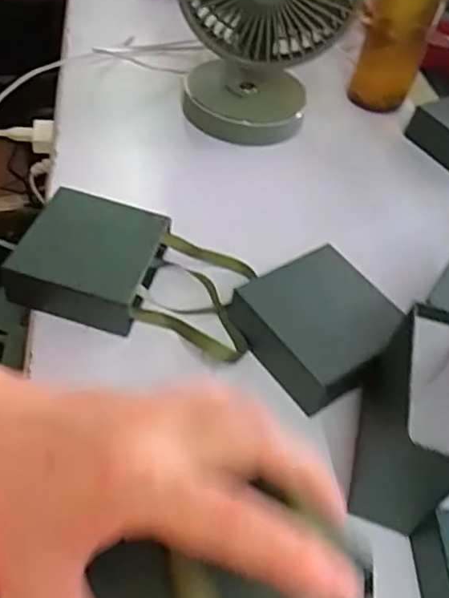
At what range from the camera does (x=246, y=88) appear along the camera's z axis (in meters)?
0.592

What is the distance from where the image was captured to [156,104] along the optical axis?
0.606 m

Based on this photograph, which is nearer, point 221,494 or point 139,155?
point 221,494

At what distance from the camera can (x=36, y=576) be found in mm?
222

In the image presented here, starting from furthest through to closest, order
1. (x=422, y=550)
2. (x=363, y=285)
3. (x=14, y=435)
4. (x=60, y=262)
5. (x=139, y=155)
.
(x=139, y=155) → (x=363, y=285) → (x=60, y=262) → (x=422, y=550) → (x=14, y=435)

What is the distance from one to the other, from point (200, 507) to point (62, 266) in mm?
223

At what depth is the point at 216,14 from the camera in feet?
1.876

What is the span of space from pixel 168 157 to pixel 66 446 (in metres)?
0.389

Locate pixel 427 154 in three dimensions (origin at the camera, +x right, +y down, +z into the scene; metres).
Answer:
(0.215, -0.155, 0.632)

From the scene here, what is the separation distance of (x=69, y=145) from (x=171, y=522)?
0.408 m

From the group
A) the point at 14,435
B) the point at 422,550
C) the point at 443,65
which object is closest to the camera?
the point at 14,435

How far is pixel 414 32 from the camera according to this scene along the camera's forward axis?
24.56 inches

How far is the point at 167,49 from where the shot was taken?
667 mm

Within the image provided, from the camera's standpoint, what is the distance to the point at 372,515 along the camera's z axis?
36.0cm

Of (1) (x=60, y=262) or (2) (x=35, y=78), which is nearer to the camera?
(1) (x=60, y=262)

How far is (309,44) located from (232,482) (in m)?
0.490

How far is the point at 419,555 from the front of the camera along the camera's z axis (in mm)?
344

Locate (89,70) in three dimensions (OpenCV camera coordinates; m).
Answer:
(-0.143, -0.242, 0.605)

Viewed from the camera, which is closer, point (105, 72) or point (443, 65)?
point (105, 72)

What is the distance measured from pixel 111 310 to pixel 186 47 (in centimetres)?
41.2

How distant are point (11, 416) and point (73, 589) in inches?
2.57

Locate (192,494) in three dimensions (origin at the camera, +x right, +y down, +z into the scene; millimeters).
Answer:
(-11, 65, 206)

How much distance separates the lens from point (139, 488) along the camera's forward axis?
21.1 cm
